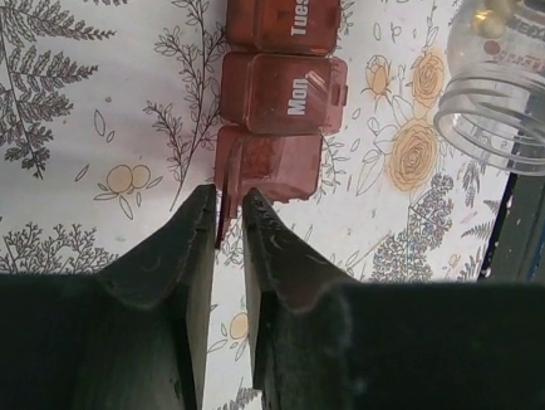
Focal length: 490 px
> For alignment with the bottle at column 540, row 45, what lateral step should the arm take? No need to be exact.
3 inches right
